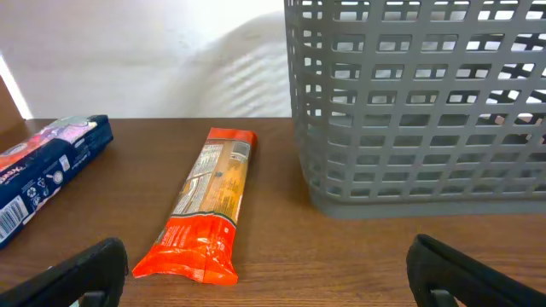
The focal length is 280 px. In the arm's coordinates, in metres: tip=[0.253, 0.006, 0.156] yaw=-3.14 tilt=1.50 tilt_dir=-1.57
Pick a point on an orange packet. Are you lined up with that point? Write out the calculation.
Orange packet: pixel (206, 205)
Where the gripper would land if it went straight down: below the image
Offset right in the image ≈ -0.076 m
Offset up in the image ≈ 0.176 m
Image right, in the arm's axes = (cos(yaw), sin(yaw)) = (cos(-3.14), sin(-3.14)) = (-1.000, -0.002)
Image up, in the arm's axes = (-sin(yaw), cos(yaw)) = (0.002, -1.000)
Move = offset right · image right + offset up · image up = -0.076 · (-1.000, -0.002) + 0.176 · (0.002, -1.000) = (0.076, -0.176) m
Goal = tip + move = (0.253, 0.006) + (0.076, -0.176) = (0.329, -0.170) m
Distance to move = √(0.076² + (-0.176)²) = 0.192 m
Lined up (within 0.02 m)? 0.192 ≥ 0.02, so no
